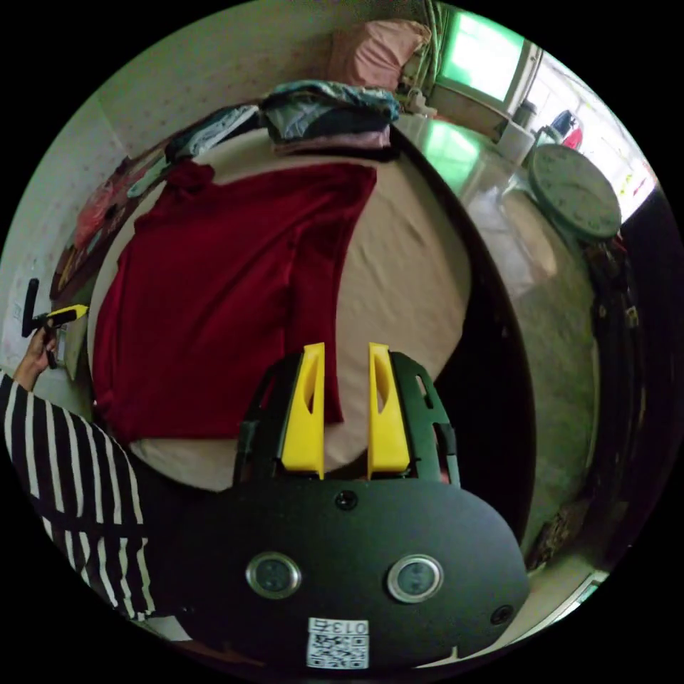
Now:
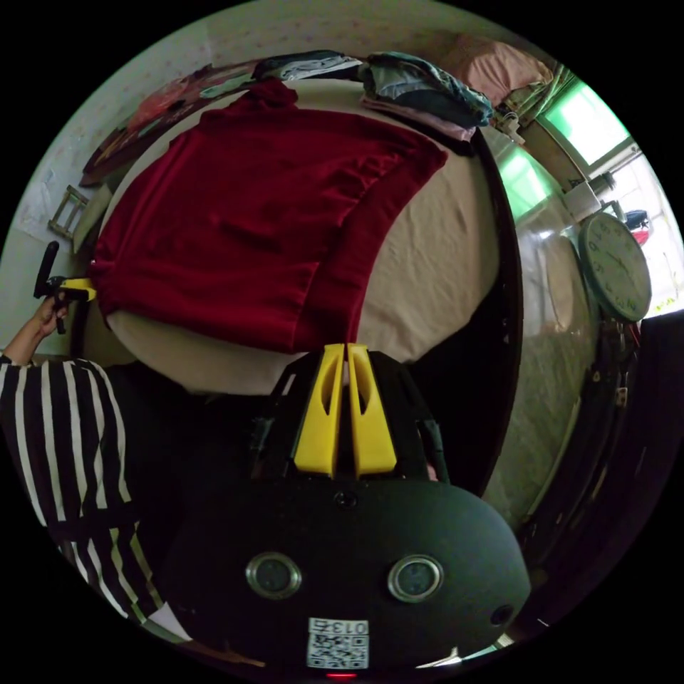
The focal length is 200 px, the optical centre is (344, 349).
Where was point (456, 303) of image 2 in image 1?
[443, 322]
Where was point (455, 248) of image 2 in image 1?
[421, 267]
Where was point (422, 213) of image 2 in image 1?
[376, 248]
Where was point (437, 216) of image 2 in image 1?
[391, 243]
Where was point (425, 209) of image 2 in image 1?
[377, 242]
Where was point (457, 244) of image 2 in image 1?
[422, 262]
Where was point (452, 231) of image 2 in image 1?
[411, 251]
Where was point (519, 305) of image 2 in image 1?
[504, 295]
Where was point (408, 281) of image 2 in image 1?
[390, 325]
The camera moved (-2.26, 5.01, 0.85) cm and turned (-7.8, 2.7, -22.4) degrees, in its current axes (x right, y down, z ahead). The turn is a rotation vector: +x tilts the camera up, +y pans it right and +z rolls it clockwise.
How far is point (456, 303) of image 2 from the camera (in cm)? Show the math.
Same point in image 1: (443, 322)
Lens distortion: too large to triangulate
Depth by eye ≈ 26.9 cm
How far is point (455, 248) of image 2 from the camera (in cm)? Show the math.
Same point in image 1: (421, 267)
Lens distortion: too large to triangulate
Depth by eye ≈ 27.3 cm
